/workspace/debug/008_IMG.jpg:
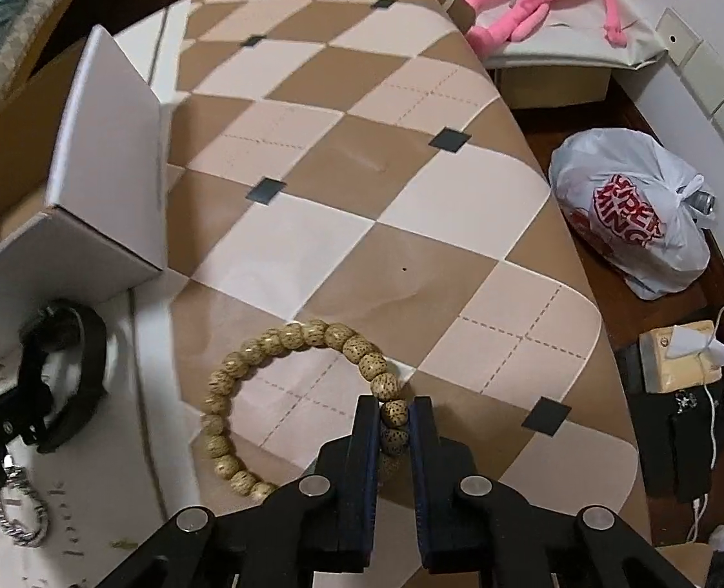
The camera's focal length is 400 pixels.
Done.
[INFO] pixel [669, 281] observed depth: 48.5 centimetres.
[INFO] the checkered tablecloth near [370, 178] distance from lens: 16.3 centimetres.
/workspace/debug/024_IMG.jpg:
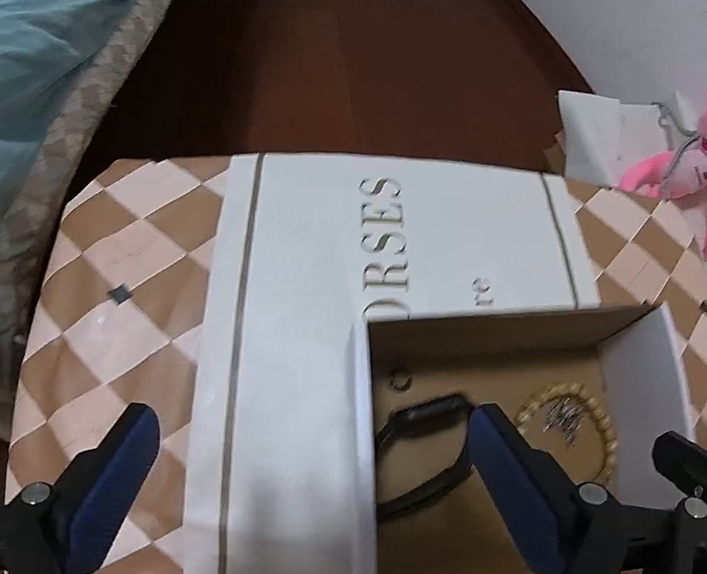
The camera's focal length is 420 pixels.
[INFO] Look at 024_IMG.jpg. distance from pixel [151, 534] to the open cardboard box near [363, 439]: 14.1 centimetres.
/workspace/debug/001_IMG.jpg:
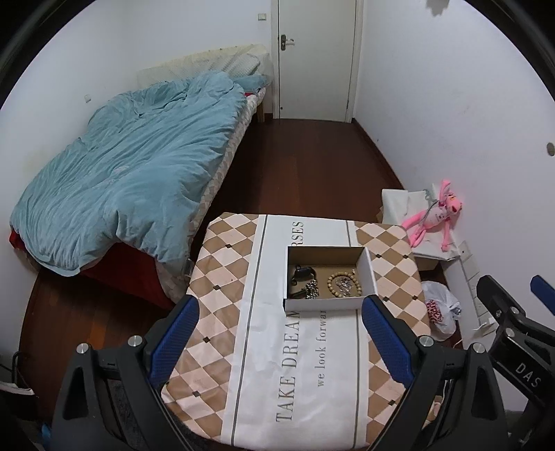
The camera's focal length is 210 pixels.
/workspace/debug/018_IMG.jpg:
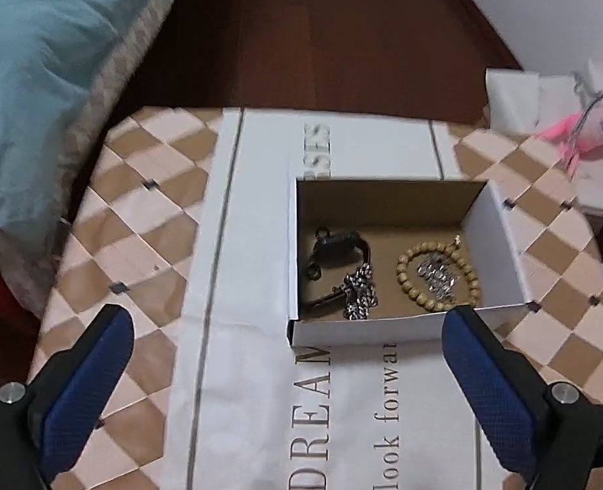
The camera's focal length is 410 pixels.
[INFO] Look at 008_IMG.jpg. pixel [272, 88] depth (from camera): 18.8 centimetres.
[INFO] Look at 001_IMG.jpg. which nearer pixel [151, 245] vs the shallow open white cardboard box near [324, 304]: The shallow open white cardboard box near [324, 304].
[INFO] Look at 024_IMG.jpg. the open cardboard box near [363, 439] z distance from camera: 15.0 centimetres.
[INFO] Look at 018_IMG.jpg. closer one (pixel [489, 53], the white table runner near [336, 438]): The white table runner near [336, 438].
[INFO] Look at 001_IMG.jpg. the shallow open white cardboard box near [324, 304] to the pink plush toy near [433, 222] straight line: 81.2 centimetres.
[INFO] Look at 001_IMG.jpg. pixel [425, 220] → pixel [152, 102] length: 216.5 centimetres.
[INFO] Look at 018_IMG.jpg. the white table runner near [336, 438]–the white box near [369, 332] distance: 8.8 centimetres.
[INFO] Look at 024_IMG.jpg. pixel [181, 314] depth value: 23.8 centimetres.
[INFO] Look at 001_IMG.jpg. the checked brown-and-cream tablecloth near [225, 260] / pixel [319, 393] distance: 36.4 centimetres.
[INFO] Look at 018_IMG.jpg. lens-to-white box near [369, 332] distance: 29.2 centimetres.
